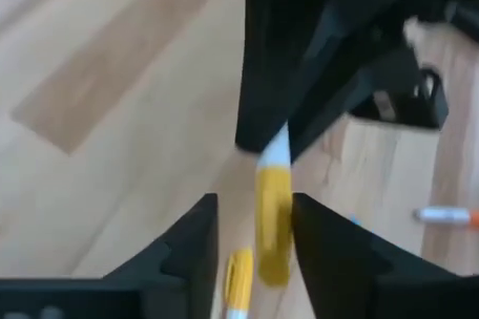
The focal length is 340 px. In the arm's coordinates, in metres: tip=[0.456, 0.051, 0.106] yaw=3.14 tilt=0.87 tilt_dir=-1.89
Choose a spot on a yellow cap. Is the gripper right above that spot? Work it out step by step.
Yellow cap: at (273, 222)
Where the gripper would land: (254, 204)
Error right in the image ≈ 0.005 m
Error up in the image ≈ -0.006 m
Image right, in the arm's axes = (cos(yaw), sin(yaw)) = (cos(3.14), sin(3.14)) = (-1.000, 0.002)
Image up, in the arm's axes = (-sin(yaw), cos(yaw)) = (-0.002, -1.000)
Move = error right × image right + error up × image up = 0.005 × (-1.000, 0.002) + (-0.006) × (-0.002, -1.000) = (-0.005, 0.006) m
Goal = tip + move = (0.456, 0.051) + (-0.005, 0.006) = (0.451, 0.057) m
Distance to move = √((-0.005)² + 0.006²) = 0.008 m
Lined up (within 0.02 m)? 0.008 < 0.02, so yes
